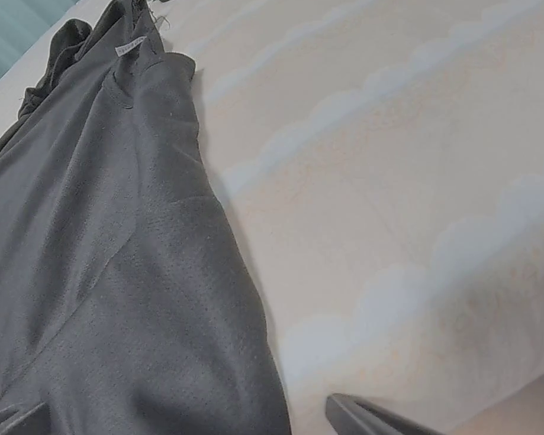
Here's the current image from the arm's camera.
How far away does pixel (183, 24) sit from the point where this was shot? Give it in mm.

~265 millimeters

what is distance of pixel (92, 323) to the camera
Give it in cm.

~11.4 centimeters

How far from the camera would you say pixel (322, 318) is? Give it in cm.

~9.8 centimeters

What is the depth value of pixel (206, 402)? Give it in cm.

~8.8 centimeters

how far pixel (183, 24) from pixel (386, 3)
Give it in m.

~0.186 meters

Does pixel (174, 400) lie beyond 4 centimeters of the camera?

Yes

